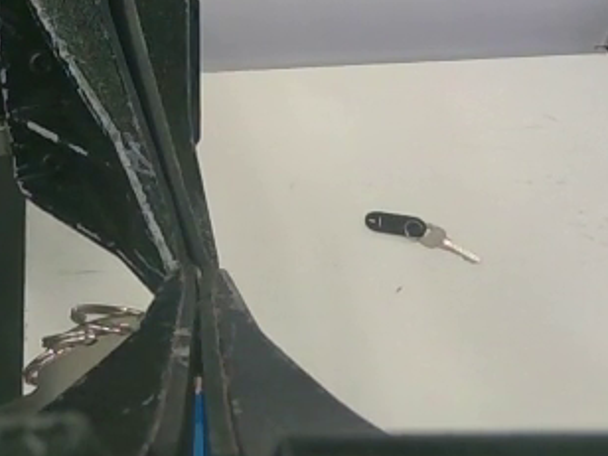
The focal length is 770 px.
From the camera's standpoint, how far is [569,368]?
0.55 metres

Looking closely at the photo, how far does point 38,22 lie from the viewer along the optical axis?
17.6 centimetres

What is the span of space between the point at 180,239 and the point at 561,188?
1.883 feet

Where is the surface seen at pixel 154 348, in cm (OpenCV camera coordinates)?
(-2.0, 1.6, 10.2)

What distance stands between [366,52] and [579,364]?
17.97 inches

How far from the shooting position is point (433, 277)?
597mm

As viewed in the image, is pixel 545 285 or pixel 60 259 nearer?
pixel 60 259

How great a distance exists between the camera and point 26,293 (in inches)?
20.86

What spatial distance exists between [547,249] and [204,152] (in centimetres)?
29.0

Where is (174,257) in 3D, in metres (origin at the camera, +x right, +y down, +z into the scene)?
(-0.029, 0.007, 0.171)

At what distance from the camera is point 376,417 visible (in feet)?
1.65

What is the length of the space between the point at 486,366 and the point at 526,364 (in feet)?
0.09

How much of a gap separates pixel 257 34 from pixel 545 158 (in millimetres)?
324

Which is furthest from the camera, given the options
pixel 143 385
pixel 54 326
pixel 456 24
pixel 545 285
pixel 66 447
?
pixel 456 24

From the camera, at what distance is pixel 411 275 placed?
1.948ft

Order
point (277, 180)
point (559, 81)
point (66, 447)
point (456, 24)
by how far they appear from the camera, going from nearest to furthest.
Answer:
1. point (66, 447)
2. point (277, 180)
3. point (559, 81)
4. point (456, 24)

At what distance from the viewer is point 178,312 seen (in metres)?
0.12

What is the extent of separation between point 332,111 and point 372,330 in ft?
0.84

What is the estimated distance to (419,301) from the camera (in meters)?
0.58

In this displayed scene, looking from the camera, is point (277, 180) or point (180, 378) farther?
point (277, 180)

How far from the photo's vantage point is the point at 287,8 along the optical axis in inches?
32.27

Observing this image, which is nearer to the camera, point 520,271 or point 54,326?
point 54,326

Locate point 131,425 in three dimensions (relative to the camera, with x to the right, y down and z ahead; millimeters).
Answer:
(-18, 20, 78)
